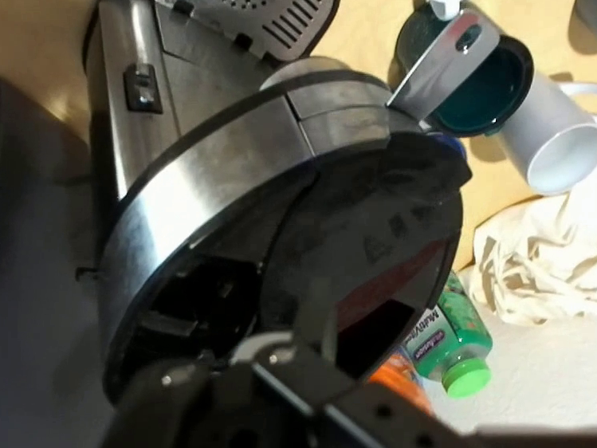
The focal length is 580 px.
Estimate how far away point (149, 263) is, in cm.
24.2
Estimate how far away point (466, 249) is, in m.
0.84
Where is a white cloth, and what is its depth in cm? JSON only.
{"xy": [563, 245], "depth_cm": 83.2}
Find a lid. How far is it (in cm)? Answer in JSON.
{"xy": [468, 375], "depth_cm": 69.2}
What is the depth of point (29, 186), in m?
0.40
